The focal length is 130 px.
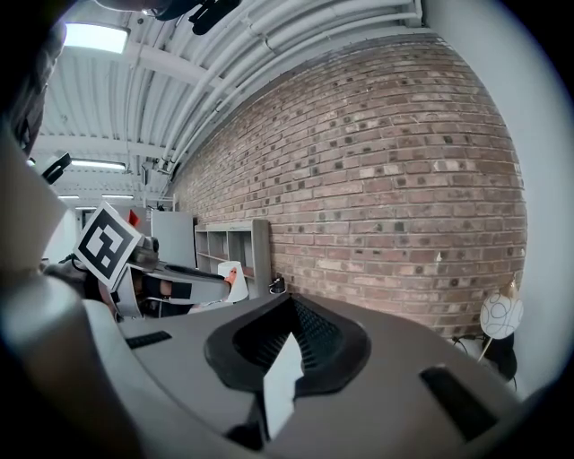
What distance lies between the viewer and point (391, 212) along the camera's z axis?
471 millimetres

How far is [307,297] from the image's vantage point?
98 millimetres

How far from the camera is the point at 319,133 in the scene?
0.62 m

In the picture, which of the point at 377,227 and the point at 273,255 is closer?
the point at 377,227

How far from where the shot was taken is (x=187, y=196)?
185.2 centimetres

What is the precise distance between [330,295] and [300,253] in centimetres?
26.4

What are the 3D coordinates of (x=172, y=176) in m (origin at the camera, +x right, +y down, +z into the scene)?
(-2.906, -1.289, 2.620)

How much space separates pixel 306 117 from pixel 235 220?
0.88 meters

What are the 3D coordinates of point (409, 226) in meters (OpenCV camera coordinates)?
(0.464, -0.008, 0.433)

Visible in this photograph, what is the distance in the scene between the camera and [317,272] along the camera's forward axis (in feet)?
2.18

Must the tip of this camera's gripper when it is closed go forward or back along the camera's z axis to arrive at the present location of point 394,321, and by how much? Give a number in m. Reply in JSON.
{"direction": "back", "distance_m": 0.049}

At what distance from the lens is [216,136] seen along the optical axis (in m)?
1.29

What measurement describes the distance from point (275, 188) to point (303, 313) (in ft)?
2.55

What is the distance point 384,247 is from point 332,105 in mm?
765

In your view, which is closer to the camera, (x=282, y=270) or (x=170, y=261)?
(x=282, y=270)

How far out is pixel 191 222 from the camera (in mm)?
1474

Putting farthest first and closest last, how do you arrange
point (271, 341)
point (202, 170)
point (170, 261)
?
point (202, 170)
point (170, 261)
point (271, 341)

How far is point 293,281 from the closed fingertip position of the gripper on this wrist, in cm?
69.1

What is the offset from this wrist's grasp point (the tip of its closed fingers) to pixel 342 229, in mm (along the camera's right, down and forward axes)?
(239, -50, 483)

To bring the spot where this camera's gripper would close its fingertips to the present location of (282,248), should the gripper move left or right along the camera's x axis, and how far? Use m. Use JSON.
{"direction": "left", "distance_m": 0.036}

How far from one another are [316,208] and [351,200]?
17.1 cm

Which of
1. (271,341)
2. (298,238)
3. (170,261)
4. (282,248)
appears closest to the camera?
(271,341)

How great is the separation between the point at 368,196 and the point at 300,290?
1.920 ft

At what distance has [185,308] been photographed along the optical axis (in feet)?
0.43

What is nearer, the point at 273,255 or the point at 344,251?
the point at 344,251

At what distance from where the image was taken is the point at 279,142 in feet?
2.54

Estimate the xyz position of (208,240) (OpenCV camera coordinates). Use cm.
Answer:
(-66.4, 10.1, 100.5)
